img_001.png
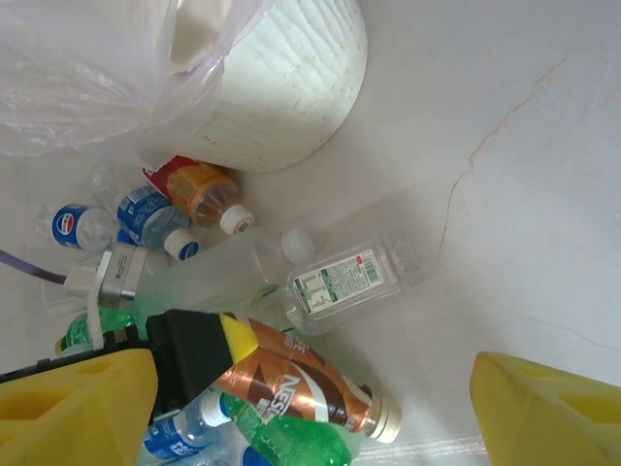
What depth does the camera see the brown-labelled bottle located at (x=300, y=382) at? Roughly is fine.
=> Around 0.28 meters.
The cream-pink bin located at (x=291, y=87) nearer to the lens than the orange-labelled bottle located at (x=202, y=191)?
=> Yes.
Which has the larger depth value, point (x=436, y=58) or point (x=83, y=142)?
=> Point (x=436, y=58).
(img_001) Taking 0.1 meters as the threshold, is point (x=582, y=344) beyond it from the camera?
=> Yes.
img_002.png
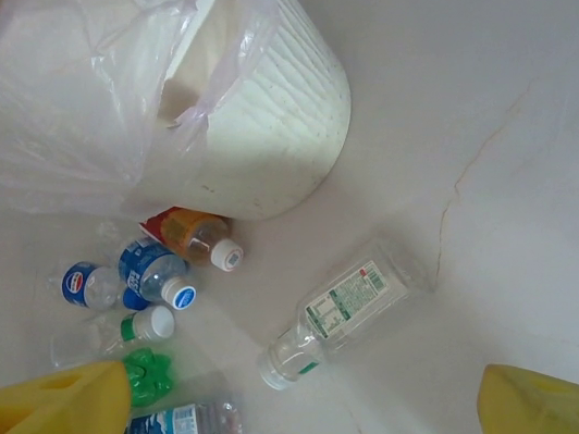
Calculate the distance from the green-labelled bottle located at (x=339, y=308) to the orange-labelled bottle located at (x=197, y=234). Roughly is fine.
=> Around 0.18 meters.
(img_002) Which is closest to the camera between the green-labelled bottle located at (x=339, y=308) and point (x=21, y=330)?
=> The green-labelled bottle located at (x=339, y=308).
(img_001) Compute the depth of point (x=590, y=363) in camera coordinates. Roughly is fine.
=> Around 0.27 meters.
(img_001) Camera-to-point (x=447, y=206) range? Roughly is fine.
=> Around 0.32 meters.
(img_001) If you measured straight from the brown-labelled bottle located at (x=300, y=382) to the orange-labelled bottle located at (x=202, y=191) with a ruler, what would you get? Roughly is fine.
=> Around 0.20 meters.
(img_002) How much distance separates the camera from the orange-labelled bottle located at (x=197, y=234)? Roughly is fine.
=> Around 0.45 meters.
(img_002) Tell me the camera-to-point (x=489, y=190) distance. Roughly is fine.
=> Around 0.35 meters.
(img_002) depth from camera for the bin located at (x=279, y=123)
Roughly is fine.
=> Around 0.34 meters.
